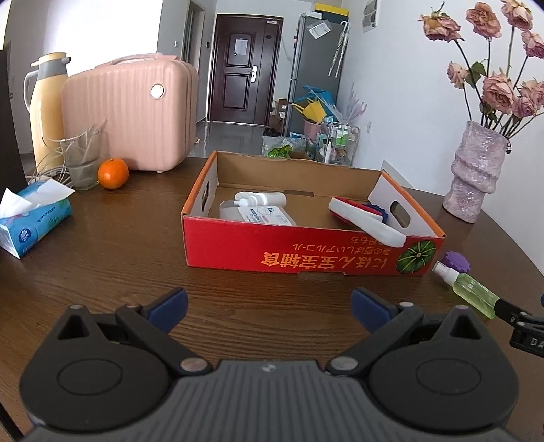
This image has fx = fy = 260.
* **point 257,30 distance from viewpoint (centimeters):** 363.4
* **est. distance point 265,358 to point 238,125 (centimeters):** 461.5
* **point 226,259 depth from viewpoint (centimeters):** 28.3
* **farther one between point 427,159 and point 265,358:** point 427,159
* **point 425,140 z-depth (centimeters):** 104.4
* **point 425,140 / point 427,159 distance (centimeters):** 9.7
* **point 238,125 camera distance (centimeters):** 439.5
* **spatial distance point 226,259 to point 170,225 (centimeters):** 12.6
